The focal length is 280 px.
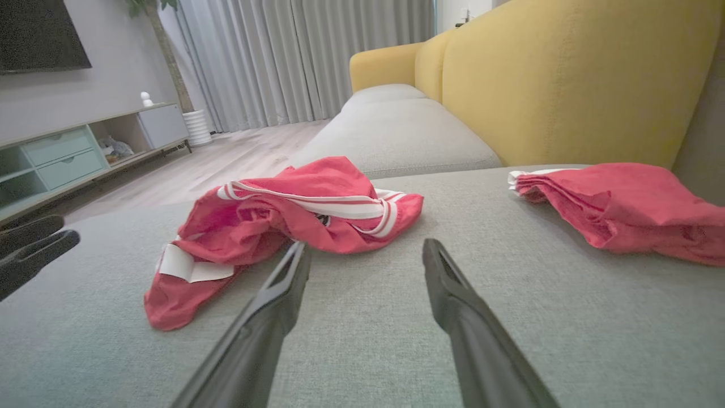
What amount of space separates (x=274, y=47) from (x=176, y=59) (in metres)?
1.086

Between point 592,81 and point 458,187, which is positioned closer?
point 458,187

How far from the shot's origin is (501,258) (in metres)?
0.244

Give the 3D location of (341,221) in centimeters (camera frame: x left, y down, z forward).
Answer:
(2.0, -0.5, 26.0)

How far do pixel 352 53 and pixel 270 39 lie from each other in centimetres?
97.1

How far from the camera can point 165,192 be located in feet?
5.884

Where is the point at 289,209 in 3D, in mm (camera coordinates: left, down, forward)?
(62, -15, 237)

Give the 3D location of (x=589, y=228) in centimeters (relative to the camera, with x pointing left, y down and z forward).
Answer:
(-19.4, 0.1, 23.4)

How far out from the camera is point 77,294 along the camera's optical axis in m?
0.281

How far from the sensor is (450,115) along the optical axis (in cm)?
97.3

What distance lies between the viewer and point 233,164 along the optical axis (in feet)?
7.262

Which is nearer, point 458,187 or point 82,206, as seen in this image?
point 458,187

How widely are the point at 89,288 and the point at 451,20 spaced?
2882 mm

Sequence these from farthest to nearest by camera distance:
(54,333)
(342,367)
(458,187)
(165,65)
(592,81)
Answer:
(165,65), (592,81), (458,187), (54,333), (342,367)

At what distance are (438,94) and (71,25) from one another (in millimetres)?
2698

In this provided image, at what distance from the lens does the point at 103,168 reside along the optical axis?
191.5 cm

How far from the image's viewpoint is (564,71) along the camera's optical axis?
1.612 feet

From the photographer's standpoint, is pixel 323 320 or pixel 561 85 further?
pixel 561 85

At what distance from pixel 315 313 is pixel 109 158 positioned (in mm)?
2718

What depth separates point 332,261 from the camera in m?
0.265

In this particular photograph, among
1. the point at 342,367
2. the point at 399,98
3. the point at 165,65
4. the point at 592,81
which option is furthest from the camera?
the point at 165,65

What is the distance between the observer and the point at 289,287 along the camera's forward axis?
0.084 meters

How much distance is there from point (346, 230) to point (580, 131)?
0.544m
